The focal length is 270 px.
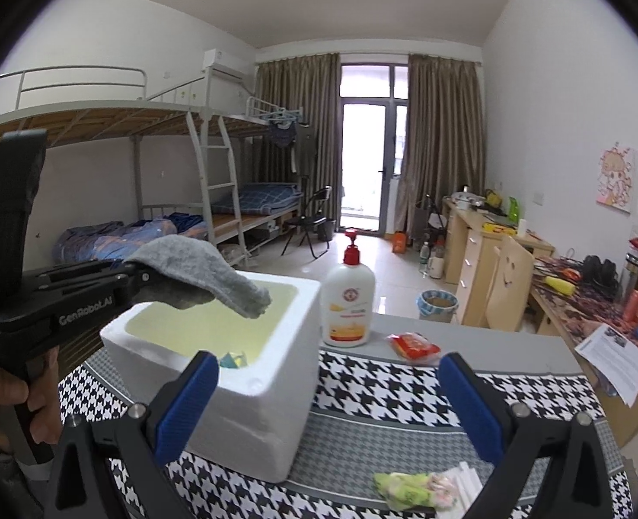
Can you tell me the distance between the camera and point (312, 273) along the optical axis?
2.509 m

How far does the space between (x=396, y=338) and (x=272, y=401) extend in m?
0.308

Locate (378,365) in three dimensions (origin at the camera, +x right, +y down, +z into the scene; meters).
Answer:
(0.090, 0.163, 0.377)

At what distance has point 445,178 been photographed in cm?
306.8

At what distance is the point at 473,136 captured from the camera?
2741mm

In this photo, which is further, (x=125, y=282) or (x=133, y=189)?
(x=133, y=189)

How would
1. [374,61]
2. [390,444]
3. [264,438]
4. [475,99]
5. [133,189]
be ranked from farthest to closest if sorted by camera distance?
[374,61] > [475,99] > [133,189] > [390,444] > [264,438]

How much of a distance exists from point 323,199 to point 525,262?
2286 millimetres

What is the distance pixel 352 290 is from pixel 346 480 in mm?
257

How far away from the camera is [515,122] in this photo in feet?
5.704

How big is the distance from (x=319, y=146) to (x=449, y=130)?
70.02 inches

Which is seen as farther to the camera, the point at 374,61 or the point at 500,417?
the point at 374,61

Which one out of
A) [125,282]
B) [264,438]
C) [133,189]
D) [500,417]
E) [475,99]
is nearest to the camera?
[500,417]

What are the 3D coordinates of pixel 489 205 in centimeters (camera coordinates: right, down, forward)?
(170.5, -57.4, 222.5)

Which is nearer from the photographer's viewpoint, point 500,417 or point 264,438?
point 500,417

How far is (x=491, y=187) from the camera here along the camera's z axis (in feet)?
8.368

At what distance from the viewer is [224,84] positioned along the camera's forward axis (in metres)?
2.870

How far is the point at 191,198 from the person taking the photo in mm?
2885

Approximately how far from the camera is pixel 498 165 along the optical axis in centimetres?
231.2

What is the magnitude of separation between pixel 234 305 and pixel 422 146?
3.495 meters

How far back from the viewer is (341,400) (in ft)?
1.033

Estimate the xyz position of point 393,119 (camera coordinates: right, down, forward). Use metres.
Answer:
(1.001, -1.951, 3.207)

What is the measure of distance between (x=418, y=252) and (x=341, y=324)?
3.048m
